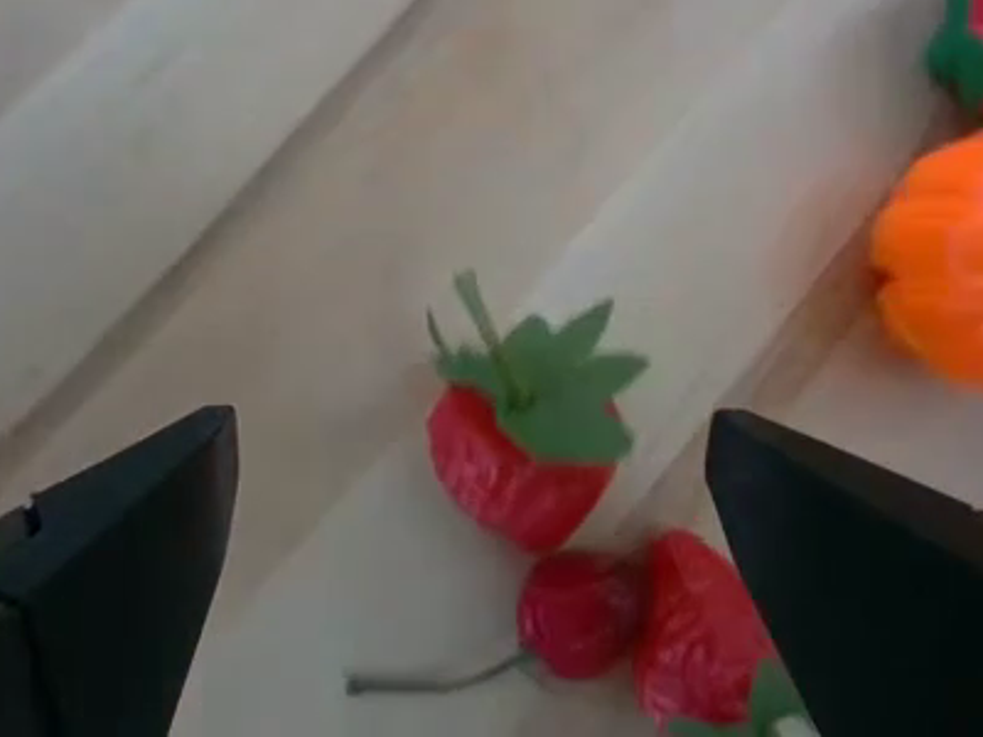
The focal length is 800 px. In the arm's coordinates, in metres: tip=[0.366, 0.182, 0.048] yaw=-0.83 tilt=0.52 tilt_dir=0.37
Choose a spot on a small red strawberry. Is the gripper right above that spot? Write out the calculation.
Small red strawberry: pixel (527, 443)
Where the gripper would land: (442, 437)
Gap right in the image ≈ 0.011 m
Gap up in the image ≈ -0.001 m
Image right, in the arm's axes = (cos(yaw), sin(yaw)) = (cos(-0.83), sin(-0.83)) = (0.675, -0.738)
Image up, in the arm's axes = (-sin(yaw), cos(yaw)) = (0.738, 0.675)
Move = gap right * image right + gap up * image up = 0.011 * (0.675, -0.738) + (-0.001) * (0.738, 0.675) = (0.007, -0.009) m
Target = tip + move = (0.366, 0.182) + (0.007, -0.009) = (0.373, 0.173) m
Length of the move = sqrt(0.007^2 + (-0.009)^2) = 0.011 m
Lined up (within 0.02 m)? 0.011 < 0.02, so yes
